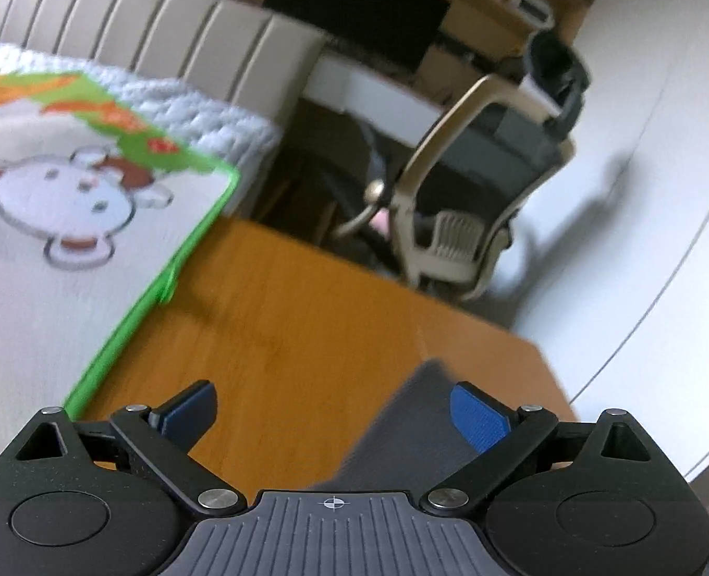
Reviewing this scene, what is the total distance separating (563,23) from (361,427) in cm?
197.7

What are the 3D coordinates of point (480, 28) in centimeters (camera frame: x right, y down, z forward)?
(57.3, -114.5, 138.8)

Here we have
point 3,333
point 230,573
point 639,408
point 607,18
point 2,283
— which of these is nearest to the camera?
point 230,573

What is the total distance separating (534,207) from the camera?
52.11 inches

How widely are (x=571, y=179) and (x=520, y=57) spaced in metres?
0.622

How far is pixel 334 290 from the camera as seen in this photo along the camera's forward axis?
424 millimetres

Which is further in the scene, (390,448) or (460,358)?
(460,358)

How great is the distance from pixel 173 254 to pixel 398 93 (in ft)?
3.495

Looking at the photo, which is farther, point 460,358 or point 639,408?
point 639,408

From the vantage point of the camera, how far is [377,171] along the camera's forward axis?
2.667 ft

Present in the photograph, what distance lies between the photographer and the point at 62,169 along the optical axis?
34.1cm

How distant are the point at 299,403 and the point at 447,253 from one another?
760mm

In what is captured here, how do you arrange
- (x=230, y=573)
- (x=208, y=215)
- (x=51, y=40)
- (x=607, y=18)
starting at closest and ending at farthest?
(x=230, y=573)
(x=208, y=215)
(x=51, y=40)
(x=607, y=18)

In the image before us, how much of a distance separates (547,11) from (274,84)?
4.433 feet

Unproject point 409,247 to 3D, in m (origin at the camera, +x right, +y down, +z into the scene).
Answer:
(0.124, -0.090, 0.871)

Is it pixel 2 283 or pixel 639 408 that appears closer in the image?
pixel 2 283

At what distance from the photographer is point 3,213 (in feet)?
0.768

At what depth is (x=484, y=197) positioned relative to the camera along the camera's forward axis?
0.973m

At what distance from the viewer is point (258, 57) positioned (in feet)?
3.299

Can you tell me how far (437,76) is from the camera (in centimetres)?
148.2

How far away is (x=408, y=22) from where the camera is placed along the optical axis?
131.1 centimetres

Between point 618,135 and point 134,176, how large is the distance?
128.2cm

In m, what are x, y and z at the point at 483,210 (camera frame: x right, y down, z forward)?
(0.348, -0.208, 1.006)
